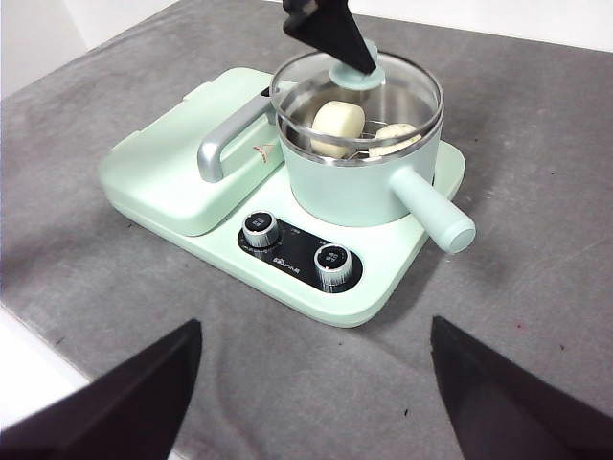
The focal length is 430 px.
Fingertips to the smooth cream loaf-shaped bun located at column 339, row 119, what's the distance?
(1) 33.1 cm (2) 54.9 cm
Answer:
1
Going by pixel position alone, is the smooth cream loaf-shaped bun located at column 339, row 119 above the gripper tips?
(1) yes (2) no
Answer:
1
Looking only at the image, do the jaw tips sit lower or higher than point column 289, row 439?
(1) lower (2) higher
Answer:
2
